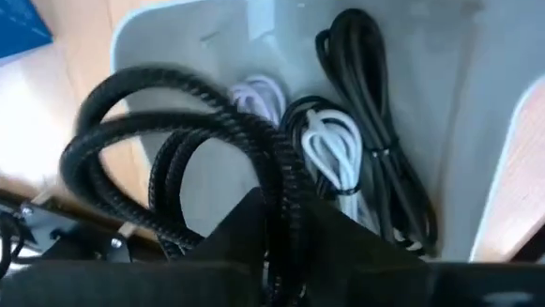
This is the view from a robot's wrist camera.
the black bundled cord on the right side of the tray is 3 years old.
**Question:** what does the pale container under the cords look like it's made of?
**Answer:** it looks like it's made of smooth plastic.

**Question:** Is the tool tip closer to the tray at 470,90 or the spot at 287,199?
**Answer:** The spot at 287,199

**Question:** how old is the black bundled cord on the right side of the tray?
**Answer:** 3 years old

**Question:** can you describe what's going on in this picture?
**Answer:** a dark gripper at the bottom of the view seems to be holding a looped black braided cable over a pale grey tray. inside the tray are several bundled cords, some black and some white or pale lilac. the tray sits on a light wood-toned surface, with a bit of something blue in the top left corner.

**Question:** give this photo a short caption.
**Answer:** black braided cable held above a tray of cords

